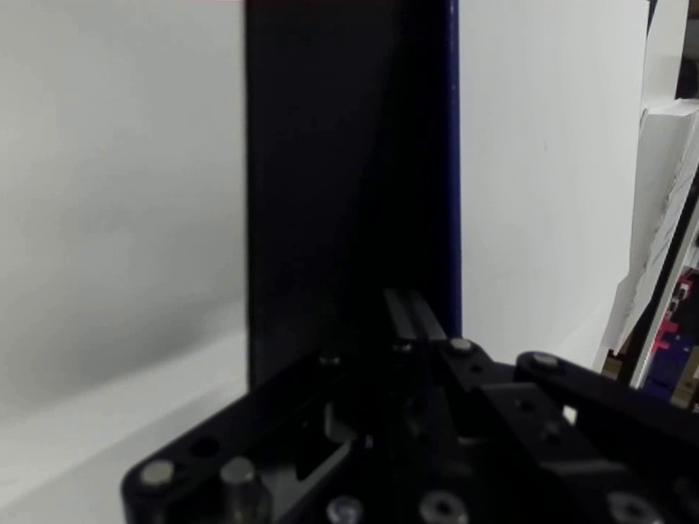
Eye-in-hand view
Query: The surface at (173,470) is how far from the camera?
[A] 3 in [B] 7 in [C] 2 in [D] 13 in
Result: A
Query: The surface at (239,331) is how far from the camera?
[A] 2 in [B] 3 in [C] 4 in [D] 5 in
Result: D
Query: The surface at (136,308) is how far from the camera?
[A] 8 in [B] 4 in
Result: B
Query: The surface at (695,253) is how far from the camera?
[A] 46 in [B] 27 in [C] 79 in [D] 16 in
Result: C
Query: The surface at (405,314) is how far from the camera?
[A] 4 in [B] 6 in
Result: B
